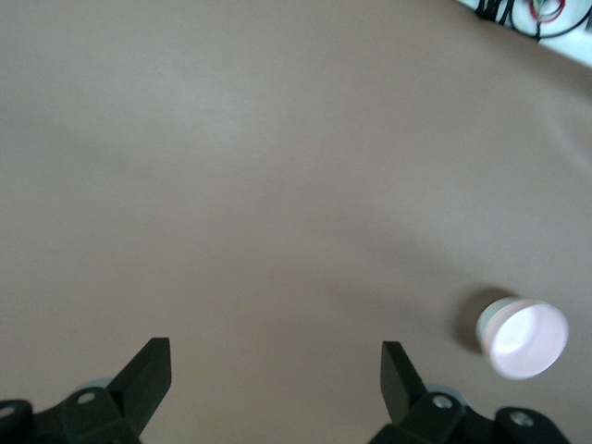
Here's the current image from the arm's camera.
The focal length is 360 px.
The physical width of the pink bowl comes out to 13 cm.
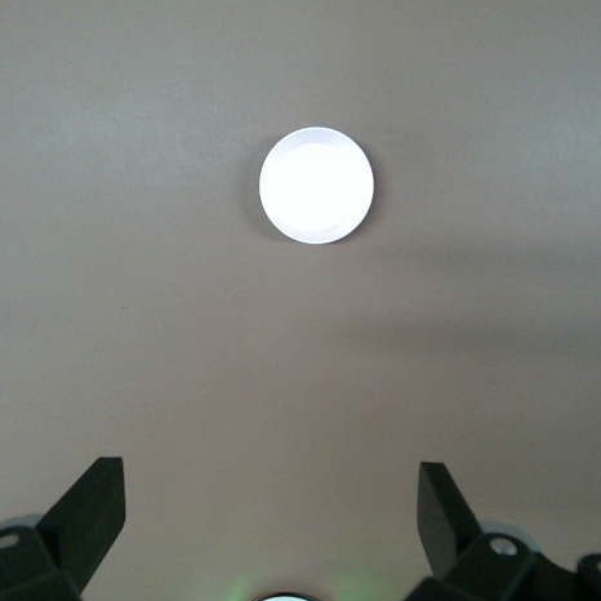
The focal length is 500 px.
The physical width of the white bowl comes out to 12 cm.
